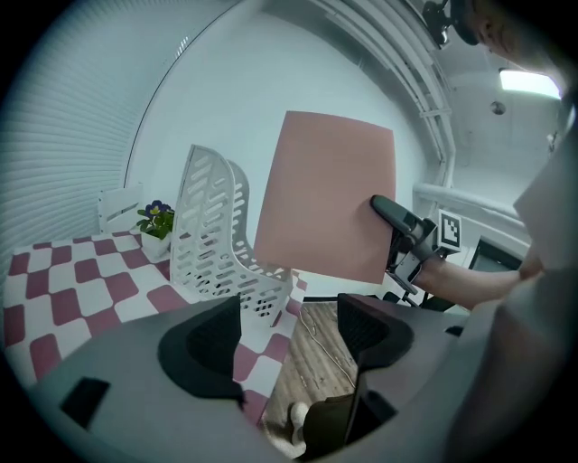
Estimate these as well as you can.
Q: The surface at [244, 288] closer than the surface at [203, 203]? Answer yes or no.
A: no
Q: What is the depth value of the surface at [276, 168]? A rough figure will do.
A: Close to 9 inches.
Q: Please report the distance between the lens and the surface at [228, 250]. A rough figure will do.
A: That's 9 inches.
Q: Would you say the surface at [327, 187] sits under 4 inches away from the camera? Answer yes or no.
A: no
Q: distance camera the surface at [405, 147]
A rough figure will do.
A: Looks like 48 inches.
Q: What's the distance between the surface at [276, 168] and the surface at [203, 203]? A rough figure will do.
A: 6 inches
Q: What is the true 3D distance from the surface at [377, 303] to the surface at [228, 250]? A rough figure will do.
A: roughly 9 inches
